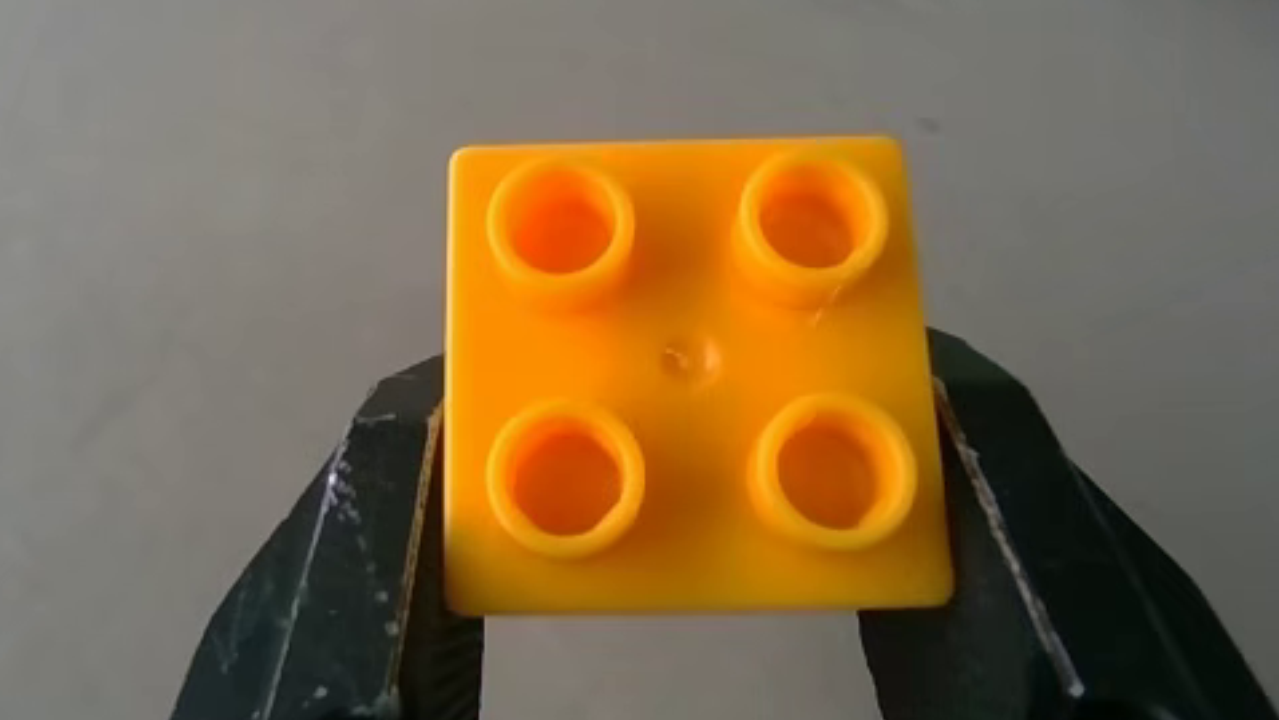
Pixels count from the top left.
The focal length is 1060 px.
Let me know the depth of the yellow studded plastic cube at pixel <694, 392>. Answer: ~7.4 centimetres
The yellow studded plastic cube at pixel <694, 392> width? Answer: ~3.4 centimetres
